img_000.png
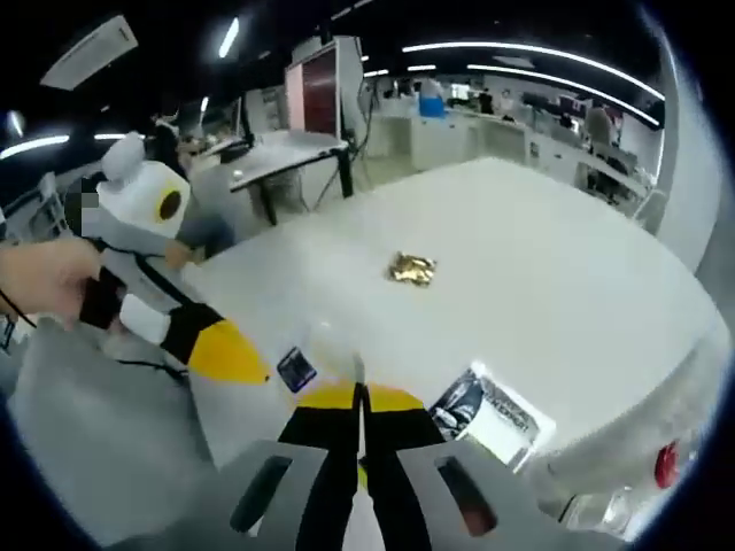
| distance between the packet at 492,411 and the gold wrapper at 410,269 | 220 millimeters. |
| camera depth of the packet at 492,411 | 176 millimeters. |
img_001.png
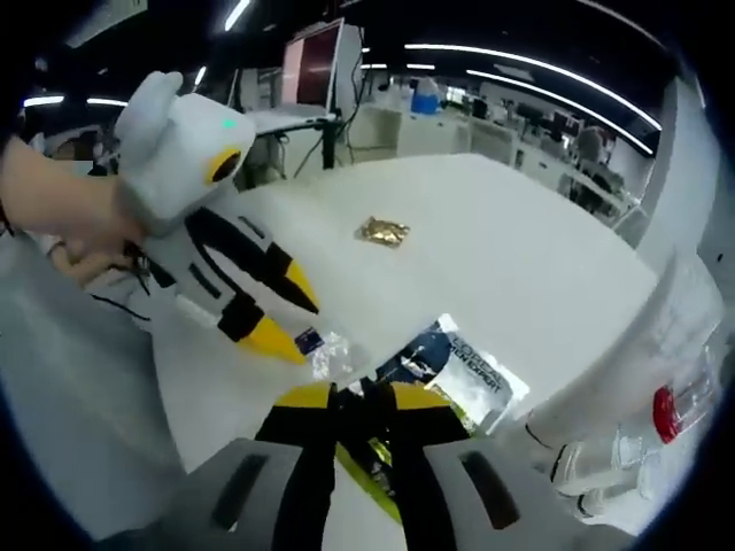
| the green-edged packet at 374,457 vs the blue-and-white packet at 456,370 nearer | The green-edged packet. |
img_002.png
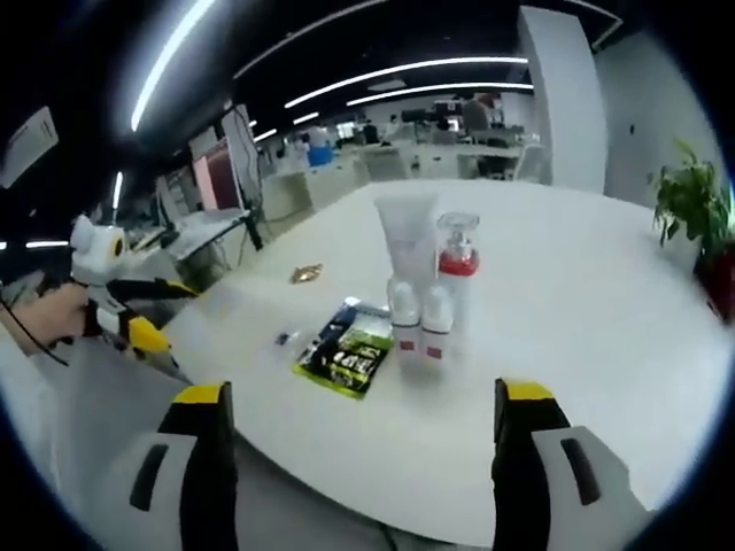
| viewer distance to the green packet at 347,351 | 319 millimeters. |
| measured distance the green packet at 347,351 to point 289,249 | 452 millimeters. |
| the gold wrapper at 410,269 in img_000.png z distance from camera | 343 millimeters. |
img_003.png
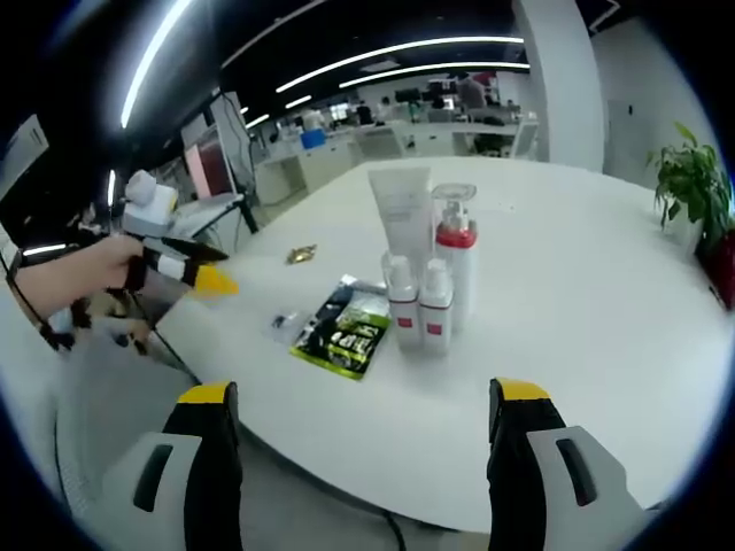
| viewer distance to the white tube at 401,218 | 229 millimeters. |
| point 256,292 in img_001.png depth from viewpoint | 249 millimeters. |
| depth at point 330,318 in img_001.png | 230 millimeters. |
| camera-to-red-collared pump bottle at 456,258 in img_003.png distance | 211 millimeters. |
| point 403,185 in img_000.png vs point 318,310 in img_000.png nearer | Point 318,310 in img_000.png. |
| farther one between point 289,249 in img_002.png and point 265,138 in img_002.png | Point 265,138 in img_002.png. |
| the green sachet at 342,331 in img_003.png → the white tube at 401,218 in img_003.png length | 168 millimeters. |
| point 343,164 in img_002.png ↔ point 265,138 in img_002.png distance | 2895 millimeters. |
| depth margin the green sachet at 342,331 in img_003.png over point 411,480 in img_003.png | 161 millimeters. |
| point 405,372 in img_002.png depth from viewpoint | 275 millimeters. |
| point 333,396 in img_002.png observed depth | 266 millimeters. |
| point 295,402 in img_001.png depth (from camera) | 88 millimeters. |
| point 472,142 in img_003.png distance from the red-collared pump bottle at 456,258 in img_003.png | 3316 millimeters. |
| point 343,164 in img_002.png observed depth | 2620 millimeters. |
